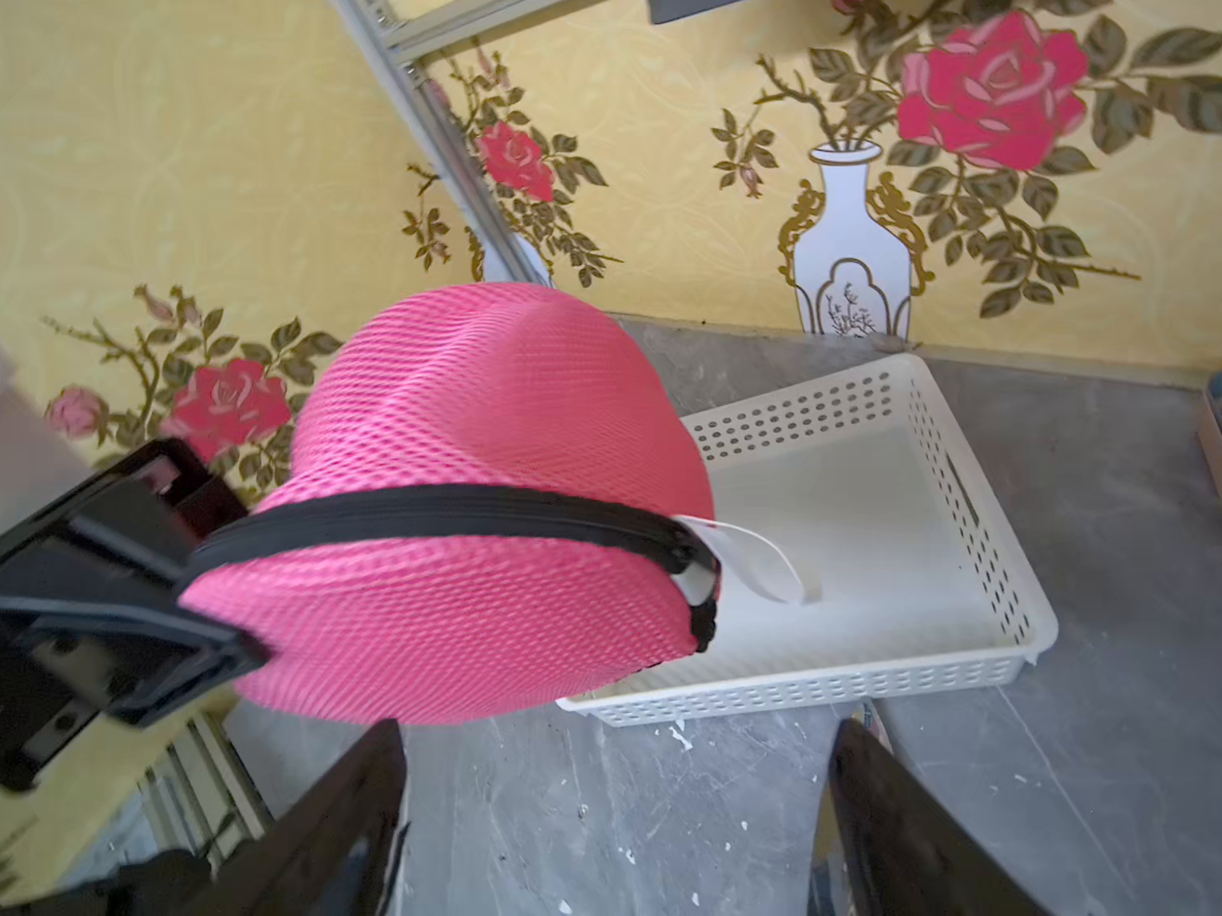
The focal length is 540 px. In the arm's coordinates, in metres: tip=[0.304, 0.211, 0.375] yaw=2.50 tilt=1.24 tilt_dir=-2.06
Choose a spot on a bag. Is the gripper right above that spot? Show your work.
Bag: at (466, 568)
Where the gripper would land: (844, 913)
Error right in the image ≈ -0.042 m
Error up in the image ≈ 0.045 m
Image right, in the arm's axes = (cos(yaw), sin(yaw)) = (cos(2.50), sin(2.50)) = (-0.801, 0.598)
Image up, in the arm's axes = (-sin(yaw), cos(yaw)) = (-0.598, -0.801)
Move = error right × image right + error up × image up = -0.042 × (-0.801, 0.598) + 0.045 × (-0.598, -0.801) = (0.007, -0.061) m
Goal = tip + move = (0.304, 0.211) + (0.007, -0.061) = (0.311, 0.150) m
Distance to move = √(0.007² + (-0.061)²) = 0.061 m
Lined up (within 0.02 m)? 0.061 ≥ 0.02, so no
